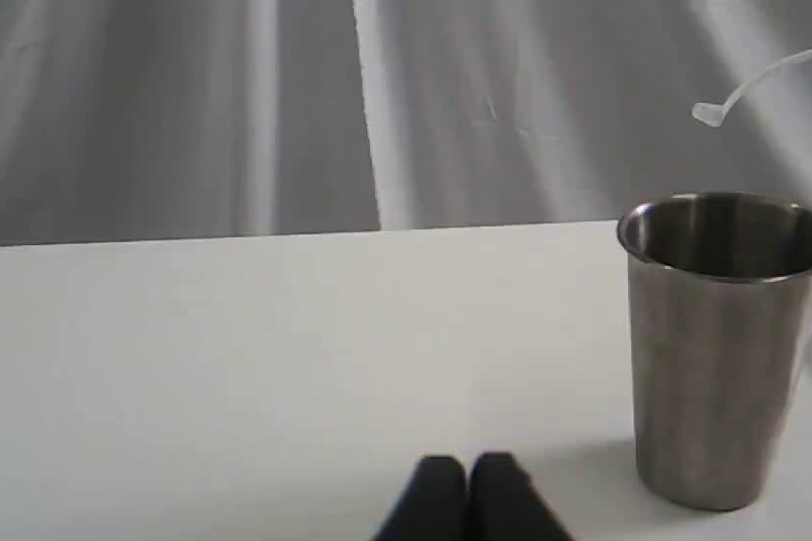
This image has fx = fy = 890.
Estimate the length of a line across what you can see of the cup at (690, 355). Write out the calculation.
Physical size ≈ 13.1 cm
Edge pixels: (646, 485), (745, 194)
Size in pixels = √((745 − 646)² + (485 − 194)²) = 307 px
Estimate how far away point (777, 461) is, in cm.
40.2
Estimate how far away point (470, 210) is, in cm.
80.9
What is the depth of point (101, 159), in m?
0.776
